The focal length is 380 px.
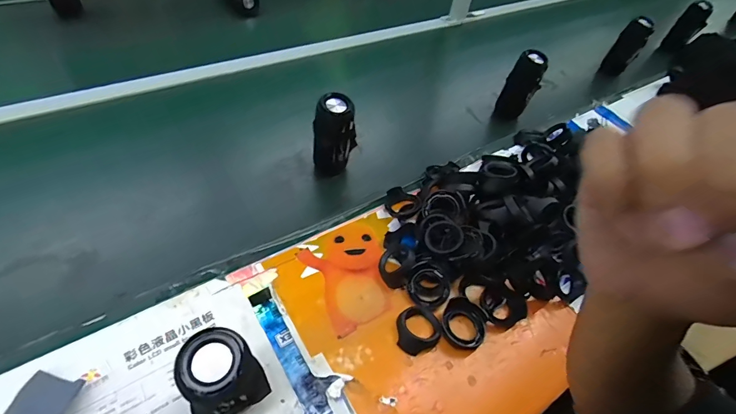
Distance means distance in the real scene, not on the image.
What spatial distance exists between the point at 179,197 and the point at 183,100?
237mm

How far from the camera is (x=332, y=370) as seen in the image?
0.483m

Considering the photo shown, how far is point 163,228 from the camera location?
95.1 centimetres

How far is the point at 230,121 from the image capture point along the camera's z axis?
956 mm

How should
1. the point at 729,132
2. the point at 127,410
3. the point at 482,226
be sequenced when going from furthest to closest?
the point at 482,226, the point at 127,410, the point at 729,132

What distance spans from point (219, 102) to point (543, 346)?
2.827 feet

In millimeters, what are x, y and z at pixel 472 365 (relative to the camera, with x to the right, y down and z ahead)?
(140, 213, 511)

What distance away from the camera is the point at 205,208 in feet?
3.242

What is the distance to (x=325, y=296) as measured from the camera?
1.789 feet

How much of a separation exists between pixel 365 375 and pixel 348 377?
0.073ft

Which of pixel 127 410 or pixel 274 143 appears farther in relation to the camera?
pixel 274 143

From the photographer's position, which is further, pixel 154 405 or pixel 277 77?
pixel 277 77

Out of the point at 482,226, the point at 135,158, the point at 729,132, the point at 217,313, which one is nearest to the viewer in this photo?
the point at 729,132

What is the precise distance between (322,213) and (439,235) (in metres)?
0.245

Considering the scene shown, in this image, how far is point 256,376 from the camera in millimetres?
413

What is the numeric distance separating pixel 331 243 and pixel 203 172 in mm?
537

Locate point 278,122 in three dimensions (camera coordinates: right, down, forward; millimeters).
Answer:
(-228, -216, 972)

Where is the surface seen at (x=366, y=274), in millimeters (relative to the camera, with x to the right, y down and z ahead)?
(-2, 103, 577)

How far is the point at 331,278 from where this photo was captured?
56.4 cm

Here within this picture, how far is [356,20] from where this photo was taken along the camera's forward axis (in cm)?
149.8

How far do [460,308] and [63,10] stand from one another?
1.255m

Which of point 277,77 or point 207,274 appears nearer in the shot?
point 207,274

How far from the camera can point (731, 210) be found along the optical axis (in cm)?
12.4
